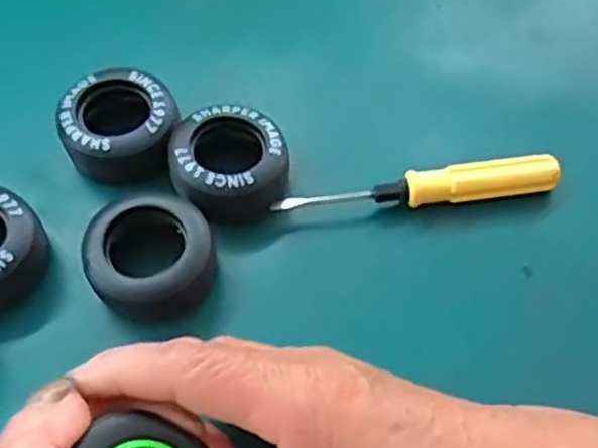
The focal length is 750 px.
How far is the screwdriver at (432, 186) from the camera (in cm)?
32.2
